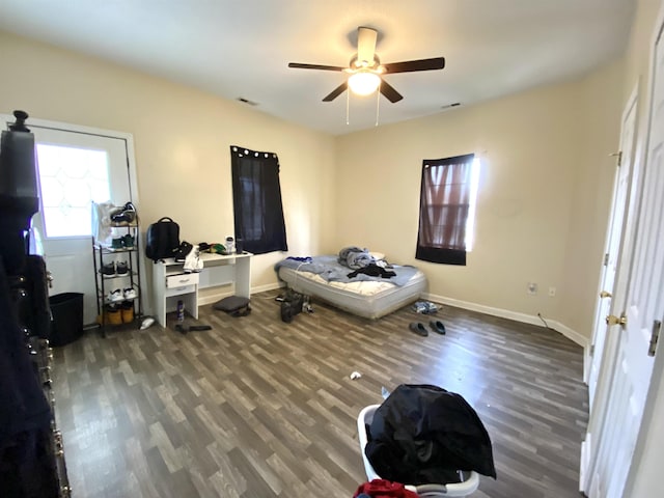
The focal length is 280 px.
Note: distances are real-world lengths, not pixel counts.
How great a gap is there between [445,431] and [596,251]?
2.87 m

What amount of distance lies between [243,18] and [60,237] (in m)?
2.63

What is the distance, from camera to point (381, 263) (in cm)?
421

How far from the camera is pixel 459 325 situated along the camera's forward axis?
337 centimetres

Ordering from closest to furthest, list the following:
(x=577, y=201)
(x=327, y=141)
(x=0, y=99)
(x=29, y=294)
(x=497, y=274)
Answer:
1. (x=29, y=294)
2. (x=0, y=99)
3. (x=577, y=201)
4. (x=497, y=274)
5. (x=327, y=141)

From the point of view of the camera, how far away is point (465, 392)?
2.14m

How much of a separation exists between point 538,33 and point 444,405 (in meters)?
2.82

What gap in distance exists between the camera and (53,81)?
8.44ft

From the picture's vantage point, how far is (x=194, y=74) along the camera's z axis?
119 inches

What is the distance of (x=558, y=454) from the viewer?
1589 mm

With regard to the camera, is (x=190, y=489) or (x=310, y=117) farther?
(x=310, y=117)

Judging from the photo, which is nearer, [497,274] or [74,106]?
[74,106]

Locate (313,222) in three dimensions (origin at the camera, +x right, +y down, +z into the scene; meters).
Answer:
(-0.34, -0.49, 5.20)

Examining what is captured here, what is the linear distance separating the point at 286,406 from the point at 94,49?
140 inches

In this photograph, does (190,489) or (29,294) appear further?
(190,489)

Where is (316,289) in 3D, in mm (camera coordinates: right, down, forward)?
(-209, 570, 3871)

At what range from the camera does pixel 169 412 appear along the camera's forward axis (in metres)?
1.83

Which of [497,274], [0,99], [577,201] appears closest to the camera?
[0,99]

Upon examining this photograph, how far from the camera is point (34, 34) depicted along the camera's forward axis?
2.38 meters

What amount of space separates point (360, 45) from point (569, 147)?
2556 mm

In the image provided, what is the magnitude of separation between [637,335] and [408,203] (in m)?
3.65

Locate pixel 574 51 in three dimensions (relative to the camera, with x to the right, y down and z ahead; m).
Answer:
(2.11, -1.72, 2.43)

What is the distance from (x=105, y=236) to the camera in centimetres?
274
